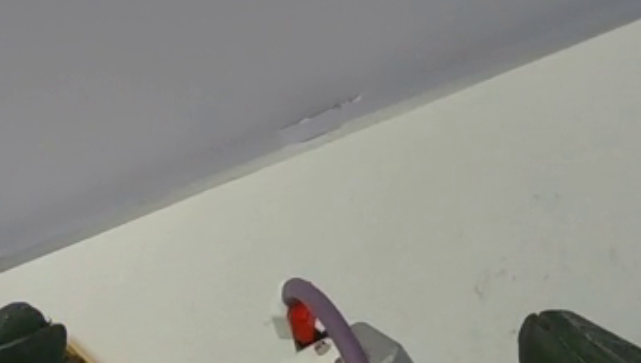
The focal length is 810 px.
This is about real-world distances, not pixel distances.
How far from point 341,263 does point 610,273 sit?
0.769 feet

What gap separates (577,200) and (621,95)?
0.12 m

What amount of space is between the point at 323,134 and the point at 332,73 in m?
0.07

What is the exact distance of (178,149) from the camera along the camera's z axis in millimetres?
903

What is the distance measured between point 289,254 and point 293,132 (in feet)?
0.56

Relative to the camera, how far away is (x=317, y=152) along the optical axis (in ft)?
2.77

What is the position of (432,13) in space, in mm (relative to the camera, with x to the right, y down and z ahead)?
(108, -162, 791)

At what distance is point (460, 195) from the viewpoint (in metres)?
0.71

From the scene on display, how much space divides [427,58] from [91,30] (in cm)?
33.5

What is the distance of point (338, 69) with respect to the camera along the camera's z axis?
0.83 m

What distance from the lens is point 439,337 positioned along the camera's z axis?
24.55 inches

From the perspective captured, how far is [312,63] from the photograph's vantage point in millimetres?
829

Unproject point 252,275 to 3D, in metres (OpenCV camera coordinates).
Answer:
(-0.065, 0.090, 0.768)

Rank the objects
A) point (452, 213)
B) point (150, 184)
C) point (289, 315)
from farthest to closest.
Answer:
point (150, 184)
point (452, 213)
point (289, 315)

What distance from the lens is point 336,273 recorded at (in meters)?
0.72

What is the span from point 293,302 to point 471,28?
55.2 centimetres

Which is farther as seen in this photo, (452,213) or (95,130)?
(95,130)

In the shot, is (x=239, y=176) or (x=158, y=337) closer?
(x=158, y=337)

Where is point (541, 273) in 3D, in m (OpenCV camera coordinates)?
(0.170, 0.071, 0.621)

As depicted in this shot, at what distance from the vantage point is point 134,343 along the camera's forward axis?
2.561 feet

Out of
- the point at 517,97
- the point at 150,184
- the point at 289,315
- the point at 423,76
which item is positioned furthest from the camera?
the point at 150,184

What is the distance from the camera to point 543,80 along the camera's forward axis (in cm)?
76.2
